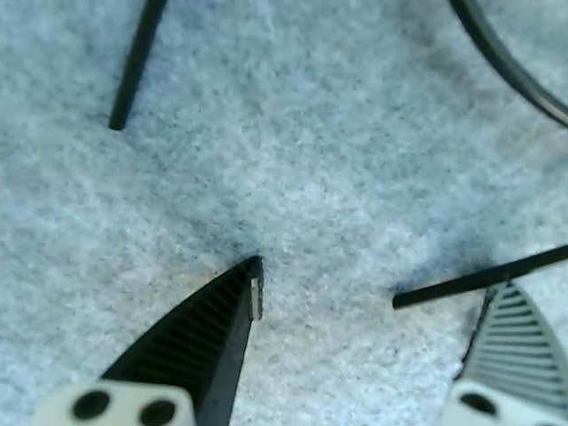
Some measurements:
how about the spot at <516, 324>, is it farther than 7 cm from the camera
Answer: Yep
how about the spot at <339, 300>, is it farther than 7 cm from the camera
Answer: Yep
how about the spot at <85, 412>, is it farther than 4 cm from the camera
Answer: Yep
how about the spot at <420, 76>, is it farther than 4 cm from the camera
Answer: Yep
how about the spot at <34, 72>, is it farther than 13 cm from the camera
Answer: Nope
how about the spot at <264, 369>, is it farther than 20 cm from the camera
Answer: Nope
